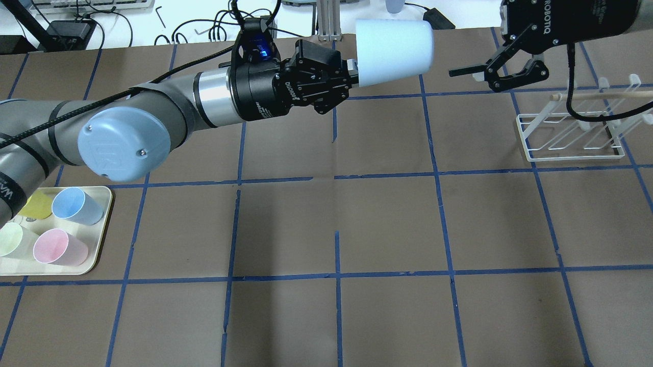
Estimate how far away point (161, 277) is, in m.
0.802
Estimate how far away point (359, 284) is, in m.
0.776
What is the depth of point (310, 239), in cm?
82.4
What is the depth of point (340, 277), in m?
0.780
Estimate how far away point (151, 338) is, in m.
0.751
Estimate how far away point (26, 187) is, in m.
0.369
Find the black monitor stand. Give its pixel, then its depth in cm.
(9, 44), 117.0 cm
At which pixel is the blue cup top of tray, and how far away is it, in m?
(70, 203), 0.846 m
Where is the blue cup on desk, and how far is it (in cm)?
(392, 6), 118.7 cm
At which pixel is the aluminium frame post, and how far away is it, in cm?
(328, 24), 100.5 cm
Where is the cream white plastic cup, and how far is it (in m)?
(17, 241), 0.782 m
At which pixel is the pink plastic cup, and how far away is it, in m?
(51, 245), 0.804 m
